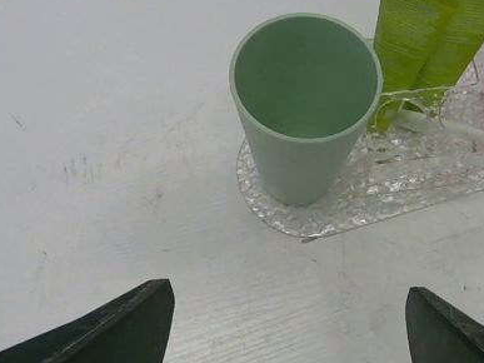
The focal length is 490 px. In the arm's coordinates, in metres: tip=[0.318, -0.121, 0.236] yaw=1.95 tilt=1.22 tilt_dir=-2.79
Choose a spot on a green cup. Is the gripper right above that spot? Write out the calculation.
Green cup: at (304, 70)
Spot straight below the gripper: (277, 361)
Offset right in the image ≈ 0.012 m
Offset up in the image ≈ 0.181 m
Image right, in the arm's axes = (cos(yaw), sin(yaw)) = (cos(1.95), sin(1.95)) = (-0.370, 0.929)
Image up, in the arm's axes = (-sin(yaw), cos(yaw)) = (-0.929, -0.370)
Move = offset right × image right + offset up × image up = 0.012 × (-0.370, 0.929) + 0.181 × (-0.929, -0.370) = (-0.173, -0.056) m
Target = tip + move = (0.318, -0.121) + (-0.173, -0.056) = (0.145, -0.177) m
Length of the move = √((-0.173)² + (-0.056)²) = 0.182 m
Lined up (within 0.02 m)? 0.182 ≥ 0.02, so no
